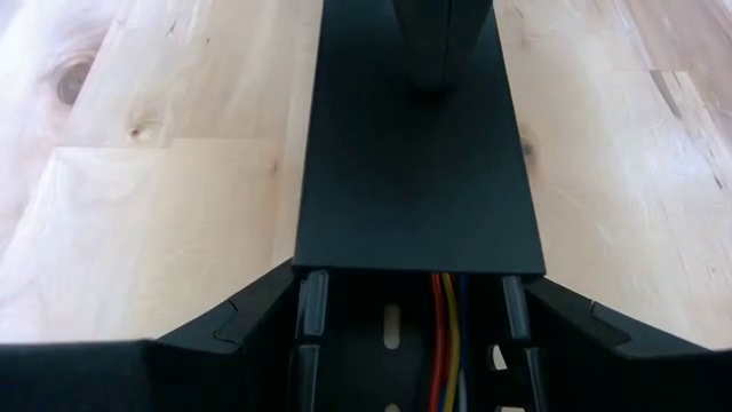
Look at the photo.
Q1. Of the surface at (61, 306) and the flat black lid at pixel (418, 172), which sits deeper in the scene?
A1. the surface at (61, 306)

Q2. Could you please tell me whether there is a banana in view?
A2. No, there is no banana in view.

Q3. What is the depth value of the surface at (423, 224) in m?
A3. around 0.079 m

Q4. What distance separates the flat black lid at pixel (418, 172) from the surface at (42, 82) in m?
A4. around 0.167 m

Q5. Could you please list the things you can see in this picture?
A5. Flat black panel, coloured wires, gripper parts, wooden surface

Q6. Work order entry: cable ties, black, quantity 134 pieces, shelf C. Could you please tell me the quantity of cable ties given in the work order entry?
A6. 134 pieces

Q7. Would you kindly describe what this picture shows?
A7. A flat black panel is seen from above over a light wooden surface, with dark gripper parts and a few coloured wires near the bottom edge.

